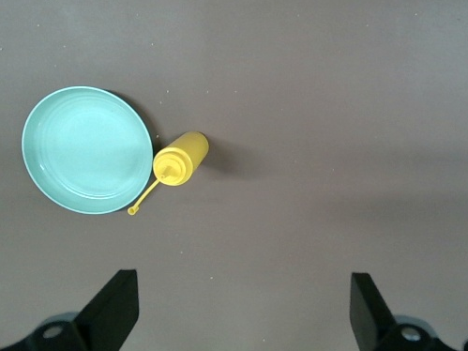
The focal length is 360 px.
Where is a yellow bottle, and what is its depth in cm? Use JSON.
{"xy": [176, 160], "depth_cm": 42.6}
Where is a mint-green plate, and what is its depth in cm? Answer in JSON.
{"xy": [86, 145], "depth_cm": 56.5}
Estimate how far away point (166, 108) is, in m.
0.56
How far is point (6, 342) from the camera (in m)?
0.64
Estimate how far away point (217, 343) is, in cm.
64.2
